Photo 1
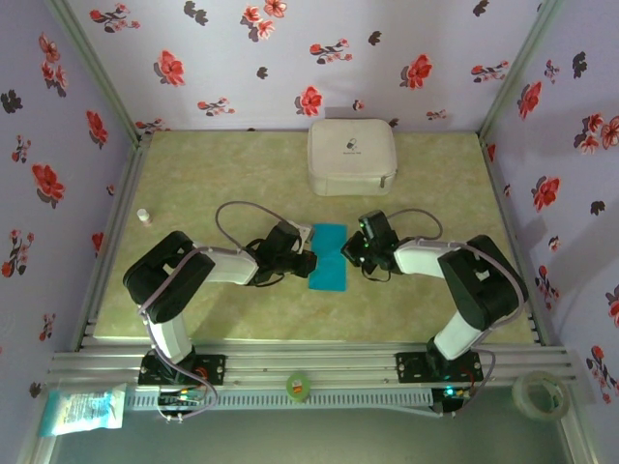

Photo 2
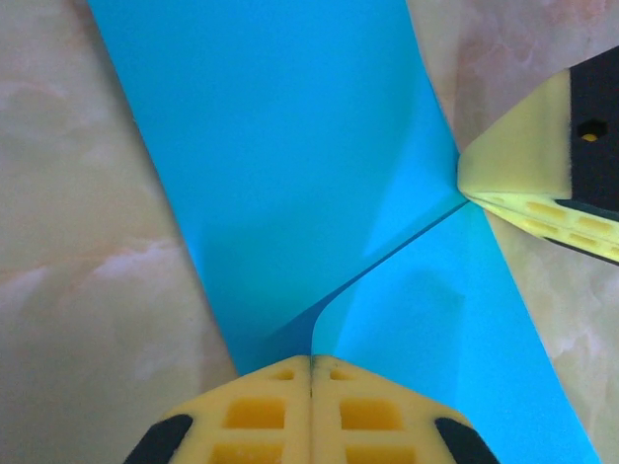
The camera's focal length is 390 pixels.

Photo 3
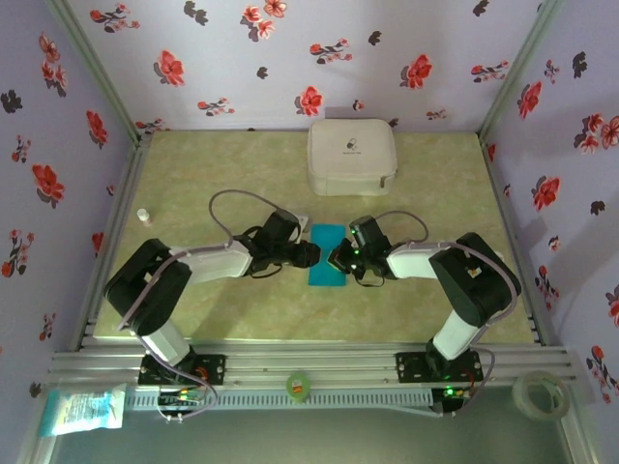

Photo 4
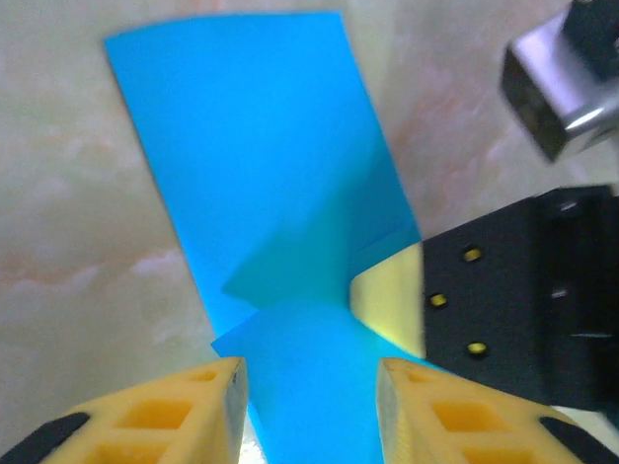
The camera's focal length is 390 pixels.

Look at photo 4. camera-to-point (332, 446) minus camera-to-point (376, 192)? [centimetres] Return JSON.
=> {"estimate_cm": -2.5}
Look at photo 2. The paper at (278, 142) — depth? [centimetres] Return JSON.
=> {"estimate_cm": 10.5}
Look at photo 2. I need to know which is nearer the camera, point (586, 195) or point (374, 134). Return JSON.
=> {"estimate": "point (586, 195)"}
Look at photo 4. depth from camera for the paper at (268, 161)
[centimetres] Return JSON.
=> {"estimate_cm": 14.7}
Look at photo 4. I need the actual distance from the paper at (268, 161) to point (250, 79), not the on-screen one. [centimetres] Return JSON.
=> {"estimate_cm": 3.3}
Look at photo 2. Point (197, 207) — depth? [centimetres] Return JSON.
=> {"estimate_cm": 9.3}
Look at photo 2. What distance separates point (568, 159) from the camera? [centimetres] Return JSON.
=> {"estimate_cm": 9.6}
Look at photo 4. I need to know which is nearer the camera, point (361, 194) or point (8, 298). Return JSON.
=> {"estimate": "point (8, 298)"}
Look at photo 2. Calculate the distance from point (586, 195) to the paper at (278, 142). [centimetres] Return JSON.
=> {"estimate_cm": 7.7}
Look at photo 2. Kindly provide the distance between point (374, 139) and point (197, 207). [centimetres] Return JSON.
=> {"estimate_cm": 5.9}
